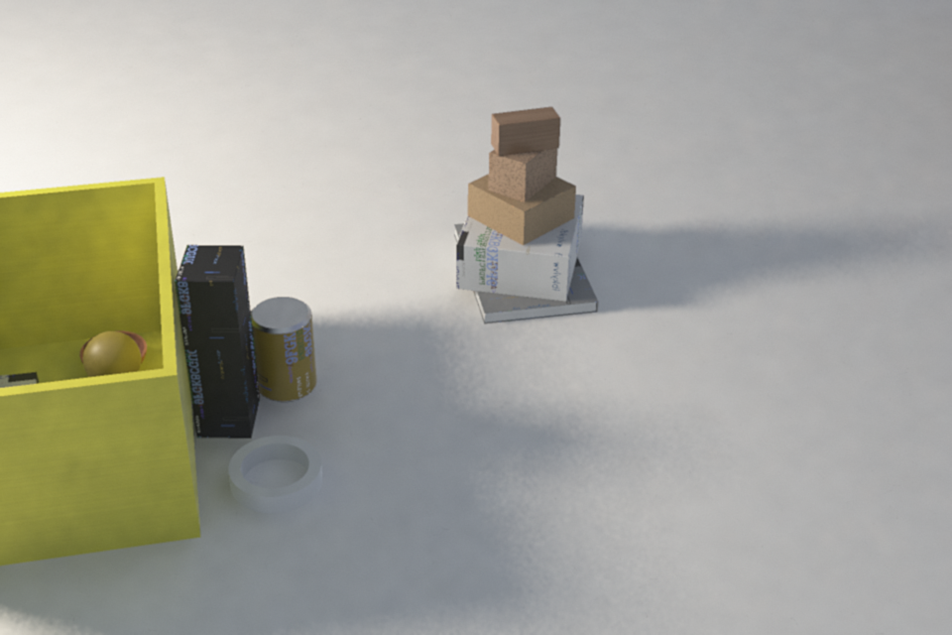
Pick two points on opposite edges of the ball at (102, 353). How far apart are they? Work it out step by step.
Real span ≈ 6.3 cm
Edges: (83, 356), (138, 349)
Span in pixels = √((138 - 83)² + (356 - 349)²) = 55 px
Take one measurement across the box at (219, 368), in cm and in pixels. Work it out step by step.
Real span ≈ 23.2 cm
Edges: (207, 245), (227, 437)
Span in pixels = √((227 - 207)² + (437 - 245)²) = 193 px
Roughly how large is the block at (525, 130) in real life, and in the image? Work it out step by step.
Real span ≈ 9.0 cm
Edges: (491, 135), (560, 126)
Span in pixels = √((560 - 491)² + (135 - 126)²) = 70 px
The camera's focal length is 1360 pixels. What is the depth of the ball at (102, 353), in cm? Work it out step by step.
Distance from the camera = focal length × real span / span in pixels = 1360 × 6.3 / 55 = 155.8 cm
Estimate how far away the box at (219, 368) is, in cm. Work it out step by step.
Distance from the camera = focal length × real span / span in pixels = 1360 × 23.2 / 193 = 163.5 cm
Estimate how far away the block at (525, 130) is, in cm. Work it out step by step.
Distance from the camera = focal length × real span / span in pixels = 1360 × 9.0 / 70 = 174.9 cm
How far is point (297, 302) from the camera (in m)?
1.623
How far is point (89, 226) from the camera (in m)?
1.648
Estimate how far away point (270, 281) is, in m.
1.856
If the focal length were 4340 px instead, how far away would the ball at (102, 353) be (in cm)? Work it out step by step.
Distance from the camera = focal length × real span / span in pixels = 4340 × 6.3 / 55 = 497.1 cm
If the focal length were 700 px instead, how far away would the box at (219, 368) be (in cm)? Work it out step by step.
Distance from the camera = focal length × real span / span in pixels = 700 × 23.2 / 193 = 84.1 cm
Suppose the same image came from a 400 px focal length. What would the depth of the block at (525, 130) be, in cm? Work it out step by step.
Distance from the camera = focal length × real span / span in pixels = 400 × 9.0 / 70 = 51.4 cm
